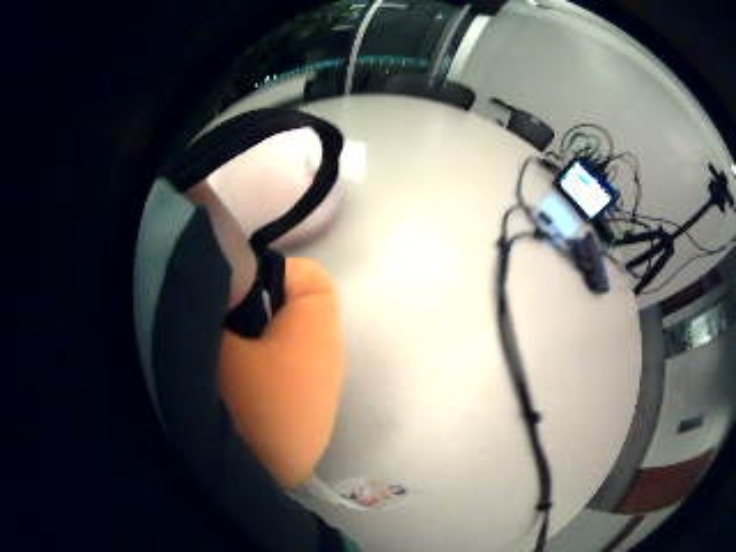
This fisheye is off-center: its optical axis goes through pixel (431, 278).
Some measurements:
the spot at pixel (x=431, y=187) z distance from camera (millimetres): 219
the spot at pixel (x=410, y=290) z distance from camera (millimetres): 150
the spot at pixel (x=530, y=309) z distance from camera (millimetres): 171
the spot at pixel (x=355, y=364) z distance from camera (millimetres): 115
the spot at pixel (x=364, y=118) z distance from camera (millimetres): 312
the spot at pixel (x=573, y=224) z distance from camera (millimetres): 283
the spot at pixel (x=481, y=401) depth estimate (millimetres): 120
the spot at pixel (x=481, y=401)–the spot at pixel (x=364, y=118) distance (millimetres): 538
